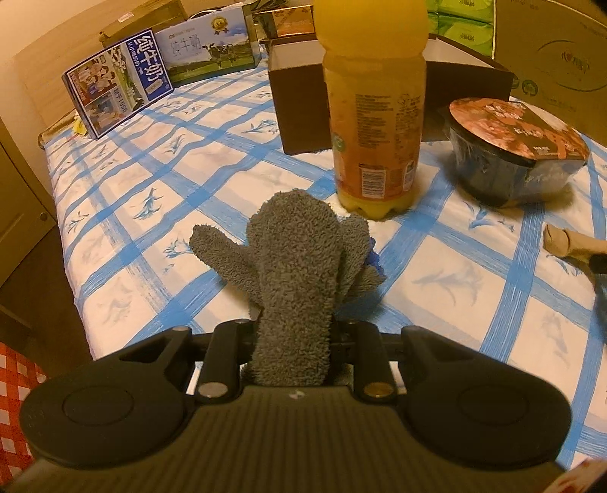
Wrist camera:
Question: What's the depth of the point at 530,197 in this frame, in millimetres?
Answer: 233 mm

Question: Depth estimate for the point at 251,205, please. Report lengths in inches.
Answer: 12 in

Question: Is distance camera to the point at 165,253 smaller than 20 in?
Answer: Yep

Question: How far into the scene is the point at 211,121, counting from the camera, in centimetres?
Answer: 48 cm

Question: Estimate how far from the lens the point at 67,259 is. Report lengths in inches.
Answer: 12 in

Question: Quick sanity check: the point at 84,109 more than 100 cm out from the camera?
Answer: Nope

